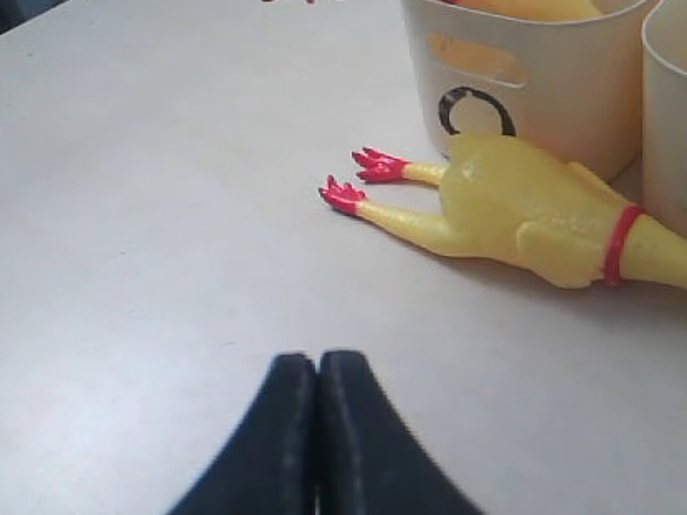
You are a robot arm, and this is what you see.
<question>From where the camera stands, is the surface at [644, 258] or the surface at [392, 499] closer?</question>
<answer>the surface at [392, 499]</answer>
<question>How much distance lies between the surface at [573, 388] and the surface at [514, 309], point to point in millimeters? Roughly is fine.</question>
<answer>65 mm</answer>
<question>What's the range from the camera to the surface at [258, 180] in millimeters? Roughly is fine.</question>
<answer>644 mm</answer>
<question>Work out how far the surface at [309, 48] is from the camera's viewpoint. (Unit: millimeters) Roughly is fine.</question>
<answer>784 mm</answer>
